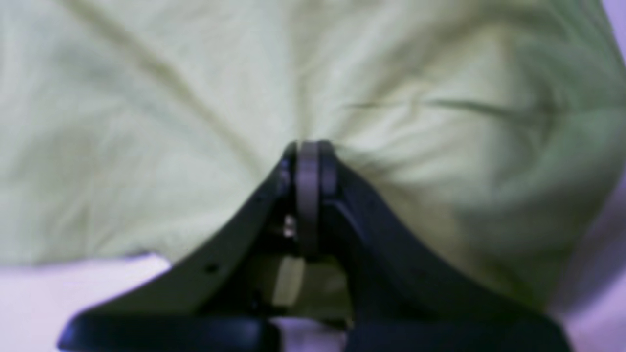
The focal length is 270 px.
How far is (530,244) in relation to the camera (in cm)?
11.0

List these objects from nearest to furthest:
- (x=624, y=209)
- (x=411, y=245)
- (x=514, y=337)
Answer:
(x=514, y=337)
(x=411, y=245)
(x=624, y=209)

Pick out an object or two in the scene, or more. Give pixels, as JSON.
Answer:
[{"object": "t-shirt", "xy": [147, 121]}]

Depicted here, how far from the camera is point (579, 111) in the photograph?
0.354 ft

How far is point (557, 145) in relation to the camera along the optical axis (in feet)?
0.355

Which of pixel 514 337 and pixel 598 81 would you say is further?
pixel 598 81

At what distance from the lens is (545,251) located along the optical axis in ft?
0.360

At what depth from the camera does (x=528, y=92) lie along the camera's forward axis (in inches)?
4.29

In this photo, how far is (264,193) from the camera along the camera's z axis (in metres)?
0.087

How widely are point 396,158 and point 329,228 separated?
0.045 meters

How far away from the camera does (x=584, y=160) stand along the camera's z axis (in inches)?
4.14

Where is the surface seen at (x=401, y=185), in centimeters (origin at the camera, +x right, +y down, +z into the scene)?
(3.7, 0.4, 11.4)

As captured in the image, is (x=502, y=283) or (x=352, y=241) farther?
(x=502, y=283)

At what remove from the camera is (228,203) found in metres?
0.125

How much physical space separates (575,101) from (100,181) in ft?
0.709

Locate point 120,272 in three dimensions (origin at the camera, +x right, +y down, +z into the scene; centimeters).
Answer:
(-9.6, 4.7, 13.1)

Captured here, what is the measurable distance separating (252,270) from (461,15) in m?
0.127

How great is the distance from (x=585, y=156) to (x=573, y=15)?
57 mm
